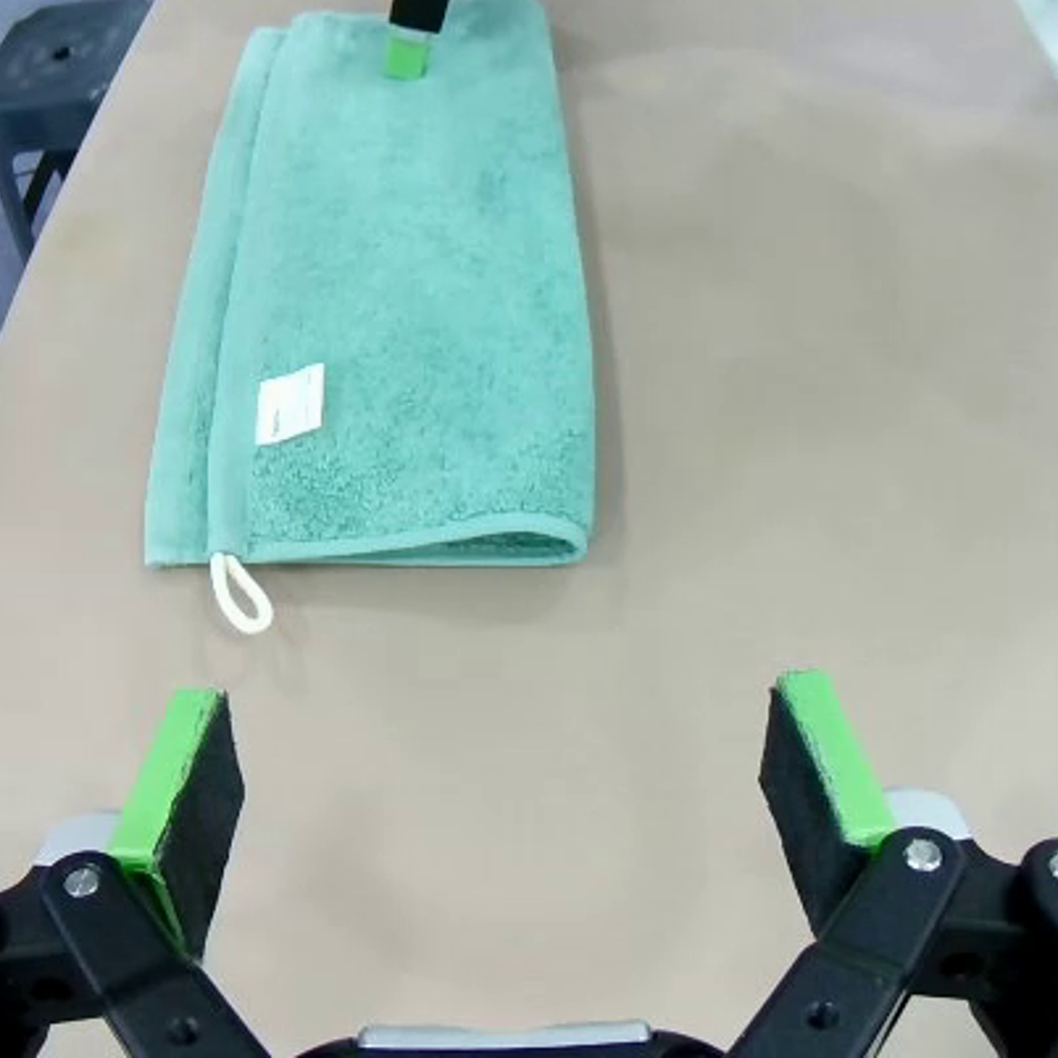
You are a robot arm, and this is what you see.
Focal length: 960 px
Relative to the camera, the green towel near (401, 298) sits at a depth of 42.3 cm.
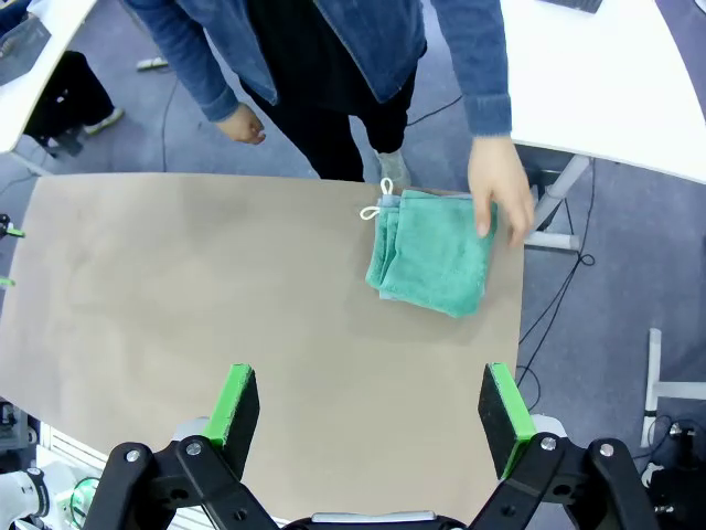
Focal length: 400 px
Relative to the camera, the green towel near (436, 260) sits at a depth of 61.9 cm.
